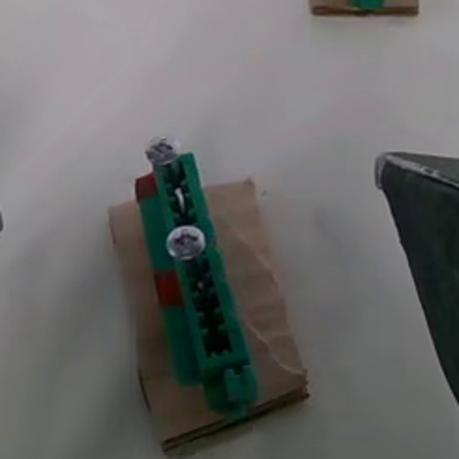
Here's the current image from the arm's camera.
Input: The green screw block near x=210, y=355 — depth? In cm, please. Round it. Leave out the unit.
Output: 12
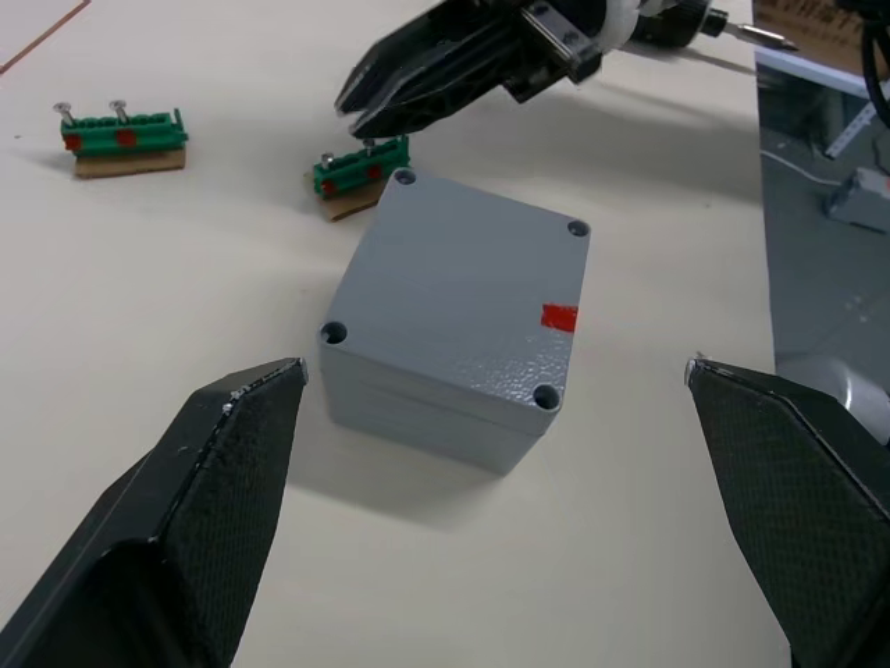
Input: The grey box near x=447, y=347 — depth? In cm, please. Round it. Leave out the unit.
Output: 16
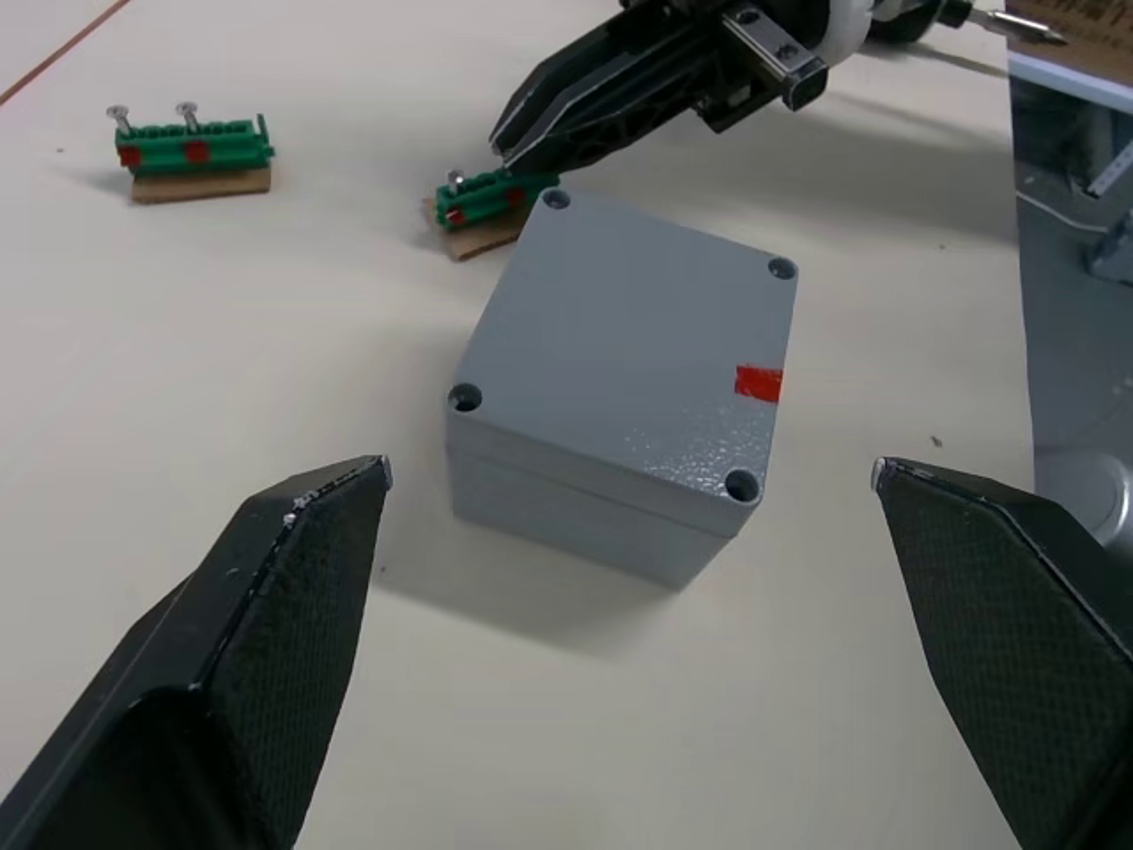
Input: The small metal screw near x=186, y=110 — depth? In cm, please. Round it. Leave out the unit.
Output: 23
